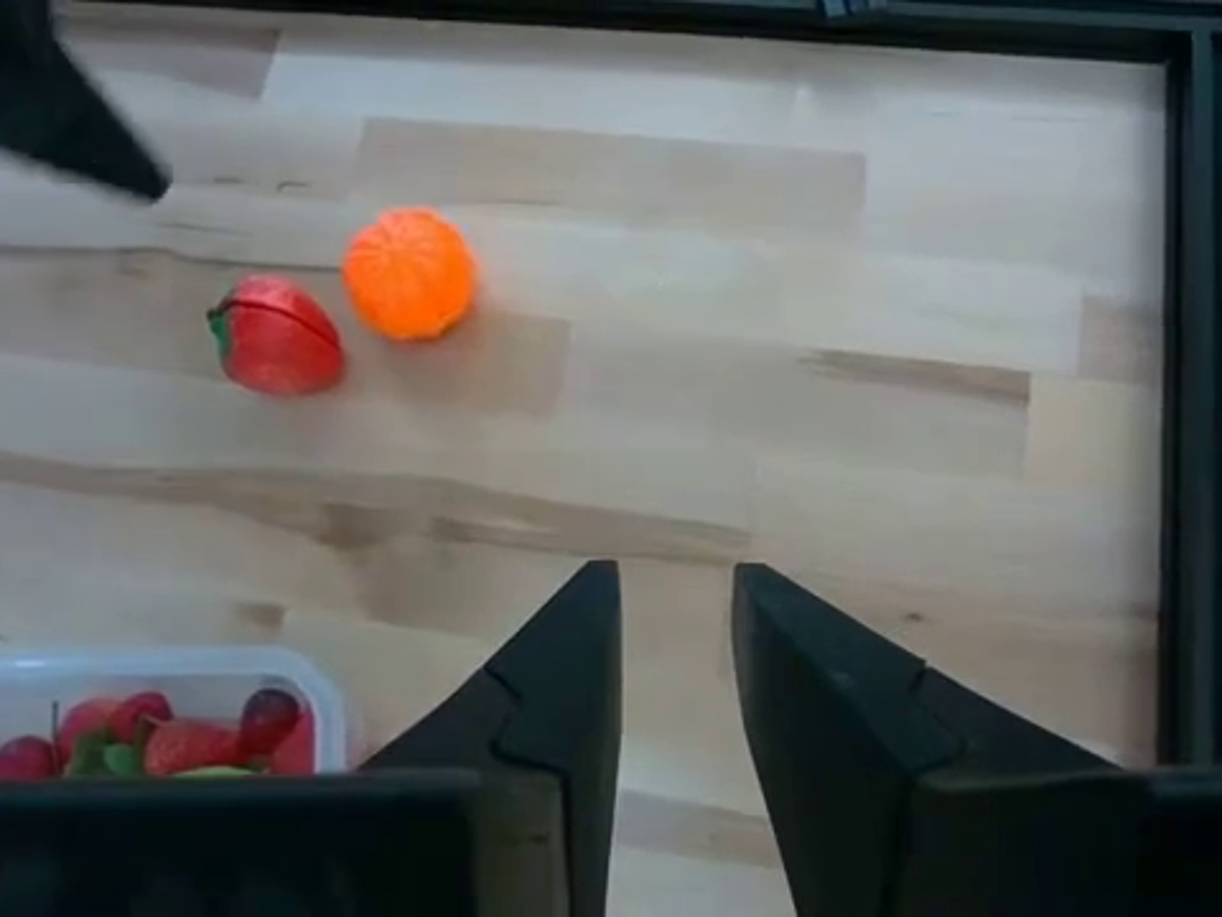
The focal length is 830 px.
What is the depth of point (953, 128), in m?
0.34
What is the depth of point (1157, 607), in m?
0.29
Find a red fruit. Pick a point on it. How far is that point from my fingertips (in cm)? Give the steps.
Where the fingertips would meet: at (698, 598), depth ≈ 10.9 cm
Red fruit: at (273, 704), depth ≈ 30.5 cm
Ahead = object depth − fingertip depth = 30.5 − 10.9 = 19.6 cm
Right of the fingertips ≈ -13.7 cm
Down from the fingertips ≈ 7.3 cm
Straight-line distance = √(ahead² + right² + down²) = √(19.6² + (-13.7)² + 7.3²) = 25.0 cm
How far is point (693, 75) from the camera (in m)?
0.36
